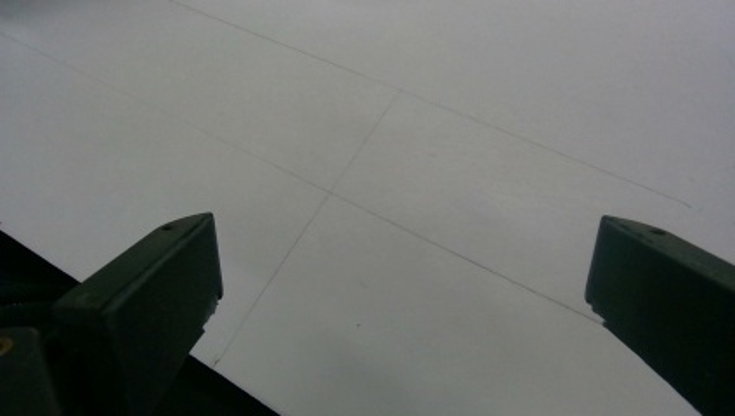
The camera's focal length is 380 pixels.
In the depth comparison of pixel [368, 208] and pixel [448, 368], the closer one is pixel [448, 368].
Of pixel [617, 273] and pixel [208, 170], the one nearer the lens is pixel [617, 273].
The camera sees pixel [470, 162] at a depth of 23 cm.
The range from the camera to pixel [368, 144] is 24 cm.
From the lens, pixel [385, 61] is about 27 cm away.
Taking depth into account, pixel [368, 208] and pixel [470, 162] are 7 cm apart.
